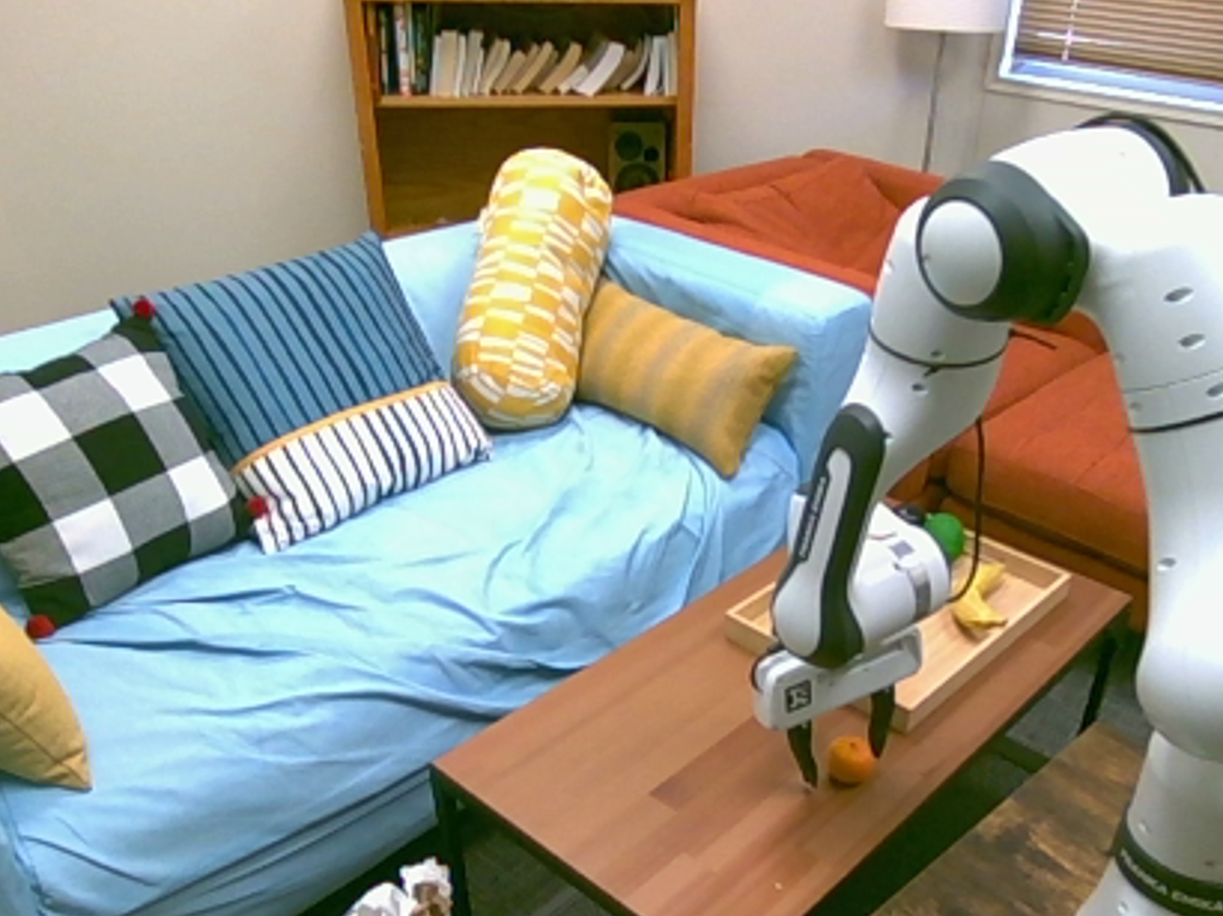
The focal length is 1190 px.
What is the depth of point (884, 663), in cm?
127.2
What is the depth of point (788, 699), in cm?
122.9
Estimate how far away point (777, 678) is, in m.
1.211
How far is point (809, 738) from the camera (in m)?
1.274
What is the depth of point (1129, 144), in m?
0.806
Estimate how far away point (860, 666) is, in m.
1.259
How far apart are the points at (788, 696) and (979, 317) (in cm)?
45.8
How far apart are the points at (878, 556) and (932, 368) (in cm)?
20.6
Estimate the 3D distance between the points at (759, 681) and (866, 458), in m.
0.325
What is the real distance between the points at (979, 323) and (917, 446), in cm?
10.8
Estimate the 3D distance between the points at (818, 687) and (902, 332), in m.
0.427
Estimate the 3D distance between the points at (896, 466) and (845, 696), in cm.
35.6
